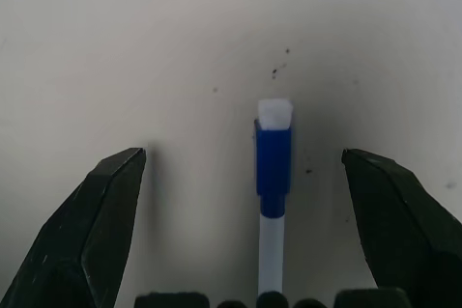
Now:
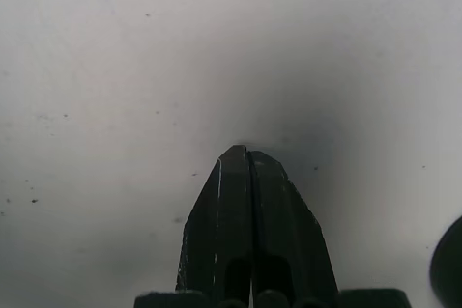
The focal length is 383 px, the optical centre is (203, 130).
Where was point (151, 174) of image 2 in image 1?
[439, 138]
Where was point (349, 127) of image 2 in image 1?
out of view
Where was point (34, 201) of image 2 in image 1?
[309, 171]
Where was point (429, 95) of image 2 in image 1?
out of view
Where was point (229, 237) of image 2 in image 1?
on the gripper
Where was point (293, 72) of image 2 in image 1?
out of view
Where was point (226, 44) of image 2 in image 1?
out of view
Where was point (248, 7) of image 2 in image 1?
out of view
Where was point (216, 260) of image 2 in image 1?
on the gripper
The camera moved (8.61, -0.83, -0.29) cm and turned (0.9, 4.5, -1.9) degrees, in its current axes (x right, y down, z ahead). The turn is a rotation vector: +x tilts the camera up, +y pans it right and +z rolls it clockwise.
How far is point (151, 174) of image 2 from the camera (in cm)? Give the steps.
Match in image 1: (439, 138)
Lens distortion: small
With the camera's turn undone = (439, 138) rotated by (-0.9, -4.5, 1.9) degrees = (399, 151)
Parallax in x = 399 − 151 = 248 px
Pixels from centre = 399 − 203 = 196 px
Depth = (focal length × move right − pixels from centre × move ahead) ÷ parallax = (383 × 8.61 − 196 × (-0.29)) ÷ 248 = (3297.63 − (-56.84)) ÷ 248 = 3354.47 ÷ 248 = 13.5 cm
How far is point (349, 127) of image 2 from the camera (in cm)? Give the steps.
Match in image 1: out of view, so can't triangulate
Depth by eye ≈ 12.9 cm
